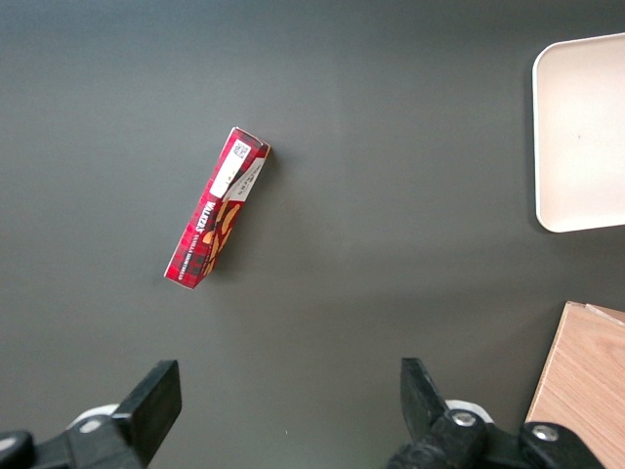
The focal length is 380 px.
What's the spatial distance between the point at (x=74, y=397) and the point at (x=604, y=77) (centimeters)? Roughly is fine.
Looks like 94 cm.
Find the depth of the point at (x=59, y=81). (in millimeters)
536 mm.
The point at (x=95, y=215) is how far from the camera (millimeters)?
That's 569 mm.
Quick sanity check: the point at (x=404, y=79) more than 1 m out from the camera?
No.
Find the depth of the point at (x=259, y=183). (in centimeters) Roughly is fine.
Approximately 56 cm.
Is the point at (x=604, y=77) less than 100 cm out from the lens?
Yes.
